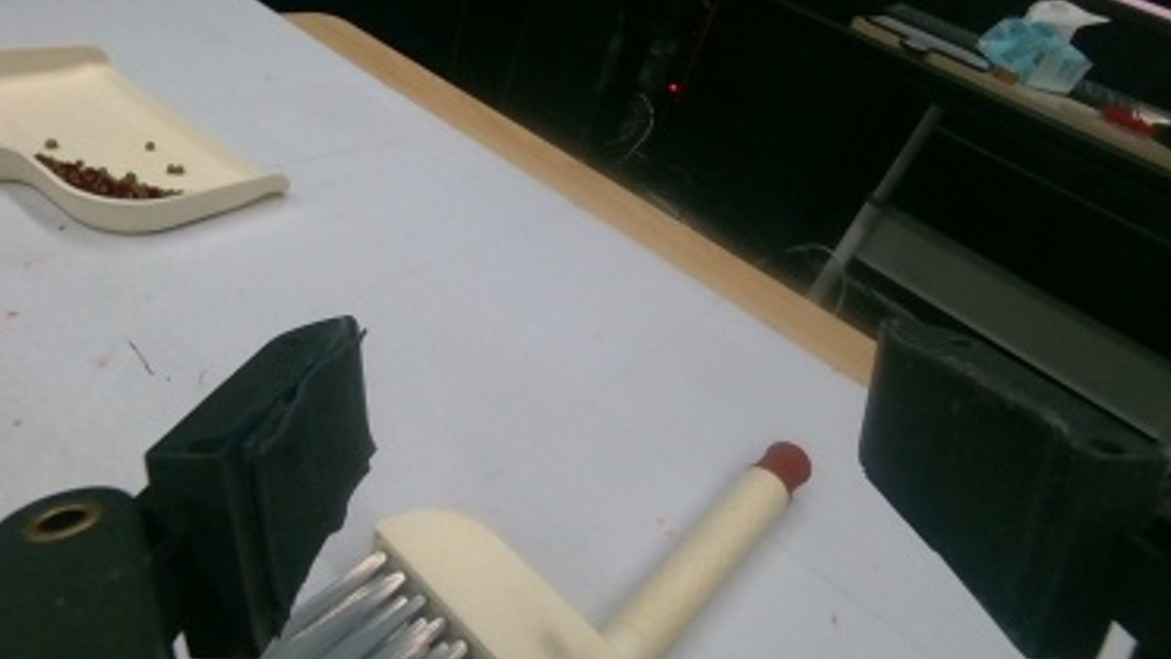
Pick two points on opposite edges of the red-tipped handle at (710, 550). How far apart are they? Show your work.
Actual size ≈ 2.1 cm
Opposite edges: (688, 531), (734, 570)
Size in pixels = √((734 − 688)² + (570 − 531)²) = 60 px
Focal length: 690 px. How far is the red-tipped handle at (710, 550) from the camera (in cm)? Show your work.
Distance = focal length × actual size ÷ size in pixels = 690 × 2.1 ÷ 60 = 24.1 cm
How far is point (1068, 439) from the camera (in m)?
0.066
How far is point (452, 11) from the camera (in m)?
1.544
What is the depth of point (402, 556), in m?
0.212
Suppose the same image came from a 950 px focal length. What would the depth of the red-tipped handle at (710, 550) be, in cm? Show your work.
Distance = focal length × actual size ÷ size in pixels = 950 × 2.1 ÷ 60 = 33.2 cm
